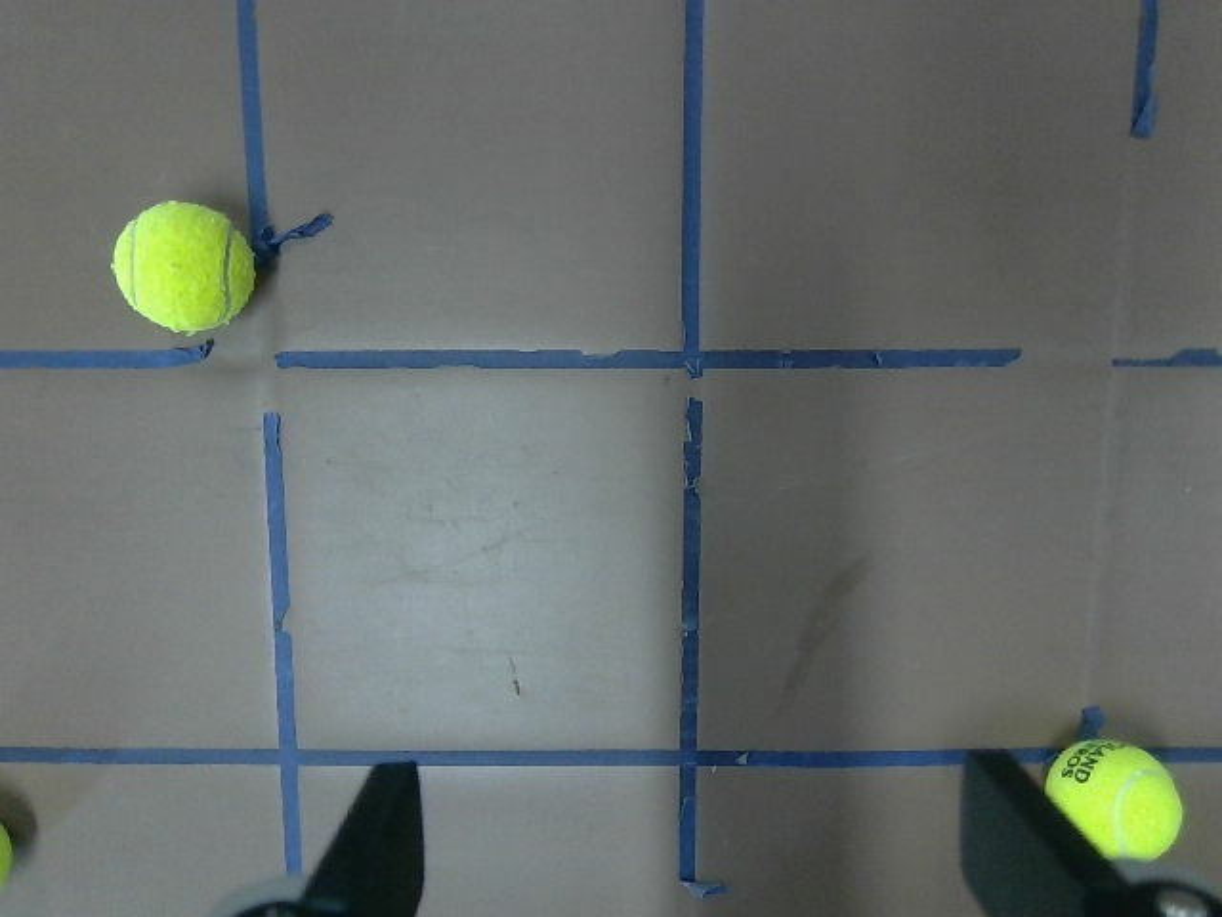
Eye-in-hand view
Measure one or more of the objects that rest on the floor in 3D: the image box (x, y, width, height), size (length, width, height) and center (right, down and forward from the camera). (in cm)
- yellow tennis ball: [111, 201, 145, 131], [6.0, 6.0, 6.0], [-21.3, -9.9, 46.4] cm

